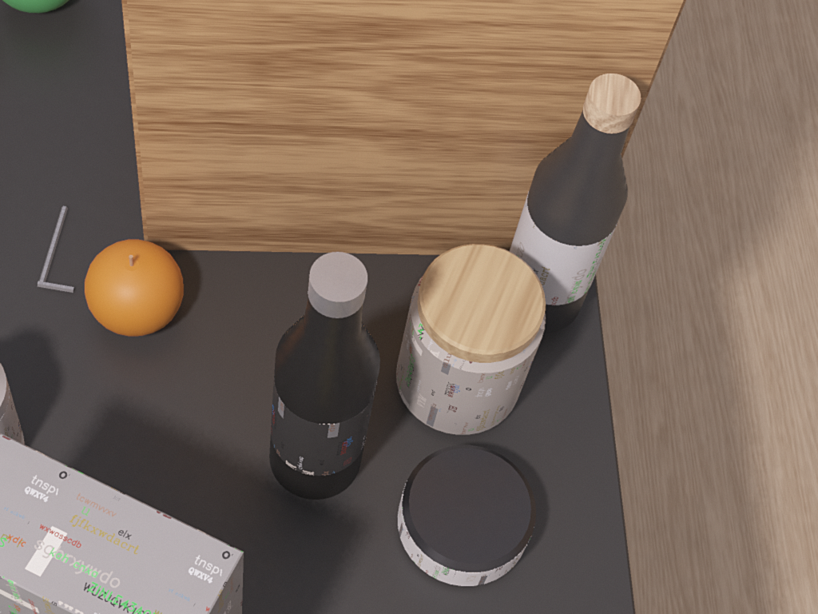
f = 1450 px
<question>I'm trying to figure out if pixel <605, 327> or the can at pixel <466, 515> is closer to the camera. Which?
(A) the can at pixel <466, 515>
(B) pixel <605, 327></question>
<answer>(A) the can at pixel <466, 515></answer>
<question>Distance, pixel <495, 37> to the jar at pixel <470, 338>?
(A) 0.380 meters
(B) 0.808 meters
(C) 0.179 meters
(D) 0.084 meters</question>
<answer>(C) 0.179 meters</answer>
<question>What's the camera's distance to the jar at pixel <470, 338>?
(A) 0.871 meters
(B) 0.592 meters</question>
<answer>(A) 0.871 meters</answer>
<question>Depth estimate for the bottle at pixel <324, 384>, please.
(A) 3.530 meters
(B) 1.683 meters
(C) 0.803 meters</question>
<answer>(C) 0.803 meters</answer>
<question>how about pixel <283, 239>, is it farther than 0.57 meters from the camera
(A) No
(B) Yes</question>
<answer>(B) Yes</answer>
